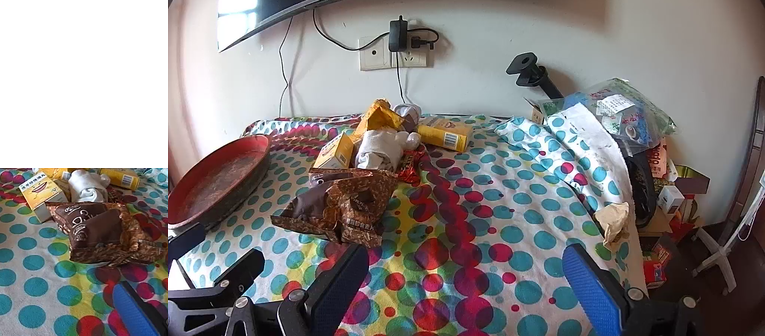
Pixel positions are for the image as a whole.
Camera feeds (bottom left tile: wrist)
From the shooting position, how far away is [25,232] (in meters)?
0.254

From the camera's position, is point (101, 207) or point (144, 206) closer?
point (101, 207)

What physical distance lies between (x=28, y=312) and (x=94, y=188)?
20.1cm

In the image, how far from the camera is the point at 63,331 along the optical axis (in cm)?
16.0

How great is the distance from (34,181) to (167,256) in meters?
0.235

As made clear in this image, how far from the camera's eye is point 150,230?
277mm

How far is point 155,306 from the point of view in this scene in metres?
0.189

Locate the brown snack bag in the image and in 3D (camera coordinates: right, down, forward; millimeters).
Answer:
[103, 234], at (18, -16, 178)

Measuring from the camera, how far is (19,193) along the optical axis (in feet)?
1.105

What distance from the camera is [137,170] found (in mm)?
503

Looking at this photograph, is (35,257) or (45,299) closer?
(45,299)

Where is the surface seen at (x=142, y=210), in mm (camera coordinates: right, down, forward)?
(107, -69, 328)

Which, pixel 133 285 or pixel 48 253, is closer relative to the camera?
pixel 133 285

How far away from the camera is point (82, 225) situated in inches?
7.00

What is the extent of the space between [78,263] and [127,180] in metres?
0.244

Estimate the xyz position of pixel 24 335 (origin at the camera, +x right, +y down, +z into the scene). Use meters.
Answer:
(-0.047, 0.074, 0.151)

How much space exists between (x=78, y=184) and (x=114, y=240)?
0.466ft

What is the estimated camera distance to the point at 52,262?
0.718 ft
